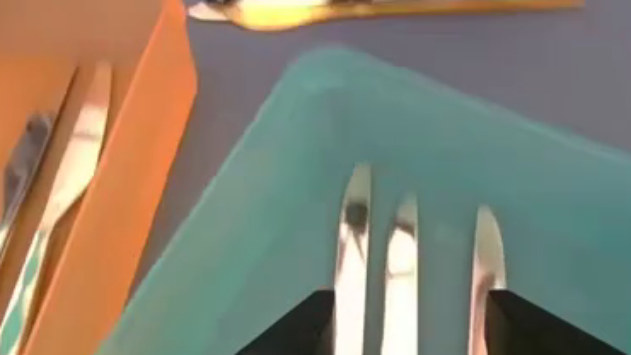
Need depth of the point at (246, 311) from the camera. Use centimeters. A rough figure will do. roughly 25 centimeters
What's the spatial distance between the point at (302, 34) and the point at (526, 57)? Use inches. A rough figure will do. roughly 5 inches
